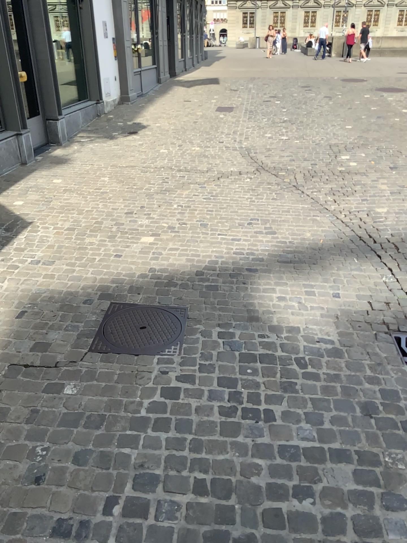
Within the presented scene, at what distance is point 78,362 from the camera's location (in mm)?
2375

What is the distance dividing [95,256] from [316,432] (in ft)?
7.19

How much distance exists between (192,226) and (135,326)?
163 centimetres

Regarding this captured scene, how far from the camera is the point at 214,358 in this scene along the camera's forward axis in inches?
96.0

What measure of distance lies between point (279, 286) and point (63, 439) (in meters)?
1.80

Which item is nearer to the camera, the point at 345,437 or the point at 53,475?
the point at 53,475

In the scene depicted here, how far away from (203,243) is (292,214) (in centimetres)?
117

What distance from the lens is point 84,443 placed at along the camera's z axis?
189 centimetres

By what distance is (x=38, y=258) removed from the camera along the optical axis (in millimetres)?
3449

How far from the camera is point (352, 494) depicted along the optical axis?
67.3 inches

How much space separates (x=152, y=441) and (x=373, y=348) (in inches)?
54.3

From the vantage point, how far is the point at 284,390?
7.29ft

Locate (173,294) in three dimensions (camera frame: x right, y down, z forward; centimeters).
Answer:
(-19, 20, 304)

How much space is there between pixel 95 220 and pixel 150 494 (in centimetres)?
292

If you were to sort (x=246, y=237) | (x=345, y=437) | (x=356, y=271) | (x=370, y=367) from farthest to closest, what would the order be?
(x=246, y=237), (x=356, y=271), (x=370, y=367), (x=345, y=437)

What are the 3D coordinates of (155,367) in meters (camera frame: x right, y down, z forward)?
(-0.25, 0.53, 2.37)

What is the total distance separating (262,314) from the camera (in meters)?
2.85

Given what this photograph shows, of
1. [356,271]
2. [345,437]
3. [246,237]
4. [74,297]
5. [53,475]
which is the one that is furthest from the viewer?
[246,237]

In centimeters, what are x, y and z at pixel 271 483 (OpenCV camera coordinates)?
(27, 85, 174)

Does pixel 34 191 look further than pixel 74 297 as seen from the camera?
Yes

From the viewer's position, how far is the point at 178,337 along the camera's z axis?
2.61 metres

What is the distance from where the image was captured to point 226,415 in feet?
6.75

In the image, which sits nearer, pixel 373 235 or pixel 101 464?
pixel 101 464
